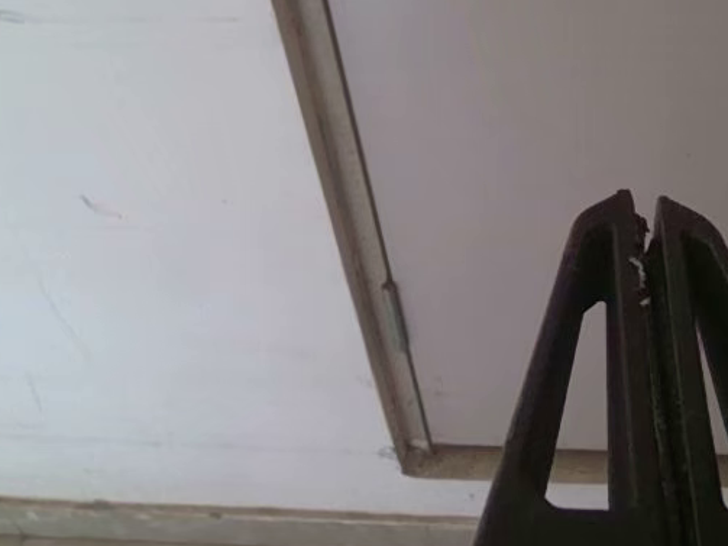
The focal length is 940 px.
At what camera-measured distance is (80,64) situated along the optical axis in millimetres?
866

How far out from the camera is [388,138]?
883 mm

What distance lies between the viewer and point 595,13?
74.1 cm

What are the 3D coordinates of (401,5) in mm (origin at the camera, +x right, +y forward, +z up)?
(35, 781, 217)

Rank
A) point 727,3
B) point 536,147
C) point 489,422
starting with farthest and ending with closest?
point 489,422, point 536,147, point 727,3

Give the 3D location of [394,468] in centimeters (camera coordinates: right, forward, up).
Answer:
(4.6, 121.2, -24.2)

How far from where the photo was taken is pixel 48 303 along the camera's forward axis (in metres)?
1.109

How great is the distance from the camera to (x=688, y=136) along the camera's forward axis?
0.799m

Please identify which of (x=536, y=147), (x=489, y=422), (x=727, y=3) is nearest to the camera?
(x=727, y=3)

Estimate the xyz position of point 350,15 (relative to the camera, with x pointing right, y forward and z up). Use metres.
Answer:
(-0.005, 0.801, 0.211)

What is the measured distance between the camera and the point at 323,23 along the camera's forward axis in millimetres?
814

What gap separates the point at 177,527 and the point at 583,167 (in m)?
0.823

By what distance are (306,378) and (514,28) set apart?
50.1 centimetres

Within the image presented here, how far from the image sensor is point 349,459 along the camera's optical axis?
121.5 cm

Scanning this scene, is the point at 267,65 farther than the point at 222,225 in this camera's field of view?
No

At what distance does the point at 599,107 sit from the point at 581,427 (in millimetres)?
455

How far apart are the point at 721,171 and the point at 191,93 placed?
46.5 cm

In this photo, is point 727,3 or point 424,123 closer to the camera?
point 727,3

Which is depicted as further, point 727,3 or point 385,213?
point 385,213

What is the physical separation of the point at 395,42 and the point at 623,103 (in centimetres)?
19.8

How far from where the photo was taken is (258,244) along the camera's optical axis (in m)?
0.975

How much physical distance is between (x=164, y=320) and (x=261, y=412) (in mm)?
169

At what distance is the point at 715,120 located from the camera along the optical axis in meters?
0.783
